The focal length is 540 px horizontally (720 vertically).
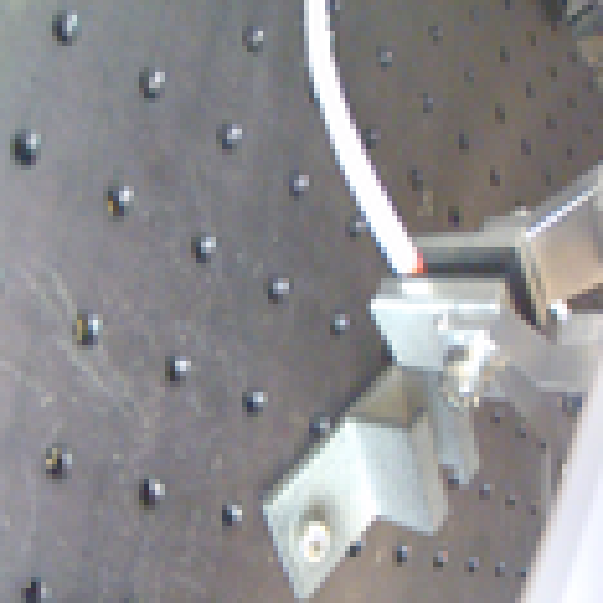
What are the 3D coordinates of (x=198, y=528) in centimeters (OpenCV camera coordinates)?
(-2.7, 4.4, 13.5)

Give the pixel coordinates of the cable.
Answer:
(358, 152)

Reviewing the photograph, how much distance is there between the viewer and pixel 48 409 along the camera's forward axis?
0.367 ft

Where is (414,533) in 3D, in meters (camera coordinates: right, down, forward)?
(0.042, 0.063, 0.188)

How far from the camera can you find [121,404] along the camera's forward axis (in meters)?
0.123

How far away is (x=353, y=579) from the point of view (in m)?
0.169

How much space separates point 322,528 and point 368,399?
0.035 m

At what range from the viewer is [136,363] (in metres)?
0.125

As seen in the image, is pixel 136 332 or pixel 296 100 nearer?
pixel 136 332

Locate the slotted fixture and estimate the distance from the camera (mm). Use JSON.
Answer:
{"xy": [378, 471], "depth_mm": 161}

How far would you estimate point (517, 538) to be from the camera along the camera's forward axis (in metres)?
0.237

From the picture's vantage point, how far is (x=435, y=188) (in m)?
0.197

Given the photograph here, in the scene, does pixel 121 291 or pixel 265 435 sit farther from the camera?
pixel 265 435

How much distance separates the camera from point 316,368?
16.0 centimetres

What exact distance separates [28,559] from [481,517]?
0.178 m

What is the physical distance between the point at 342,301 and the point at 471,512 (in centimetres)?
9.8

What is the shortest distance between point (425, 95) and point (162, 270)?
117mm

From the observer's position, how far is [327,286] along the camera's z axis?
16.3 cm

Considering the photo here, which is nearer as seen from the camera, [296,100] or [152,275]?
[152,275]
